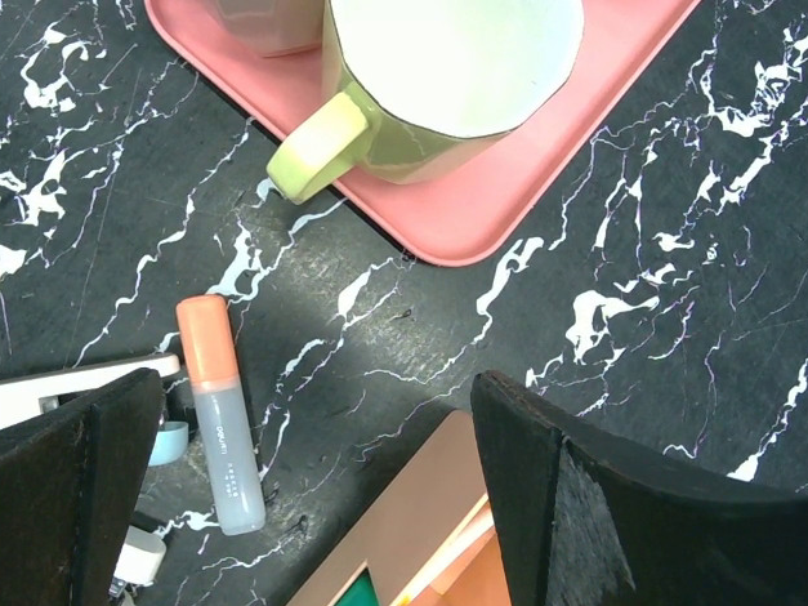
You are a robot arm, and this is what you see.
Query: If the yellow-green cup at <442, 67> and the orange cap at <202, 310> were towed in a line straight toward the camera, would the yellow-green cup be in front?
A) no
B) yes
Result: B) yes
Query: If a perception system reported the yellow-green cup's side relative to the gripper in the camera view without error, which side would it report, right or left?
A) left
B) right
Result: B) right
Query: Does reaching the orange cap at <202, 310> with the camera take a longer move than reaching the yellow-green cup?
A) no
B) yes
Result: B) yes
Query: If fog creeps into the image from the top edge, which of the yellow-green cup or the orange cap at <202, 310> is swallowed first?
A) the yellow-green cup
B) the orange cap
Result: A) the yellow-green cup
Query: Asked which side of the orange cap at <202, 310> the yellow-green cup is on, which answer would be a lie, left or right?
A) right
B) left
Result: B) left
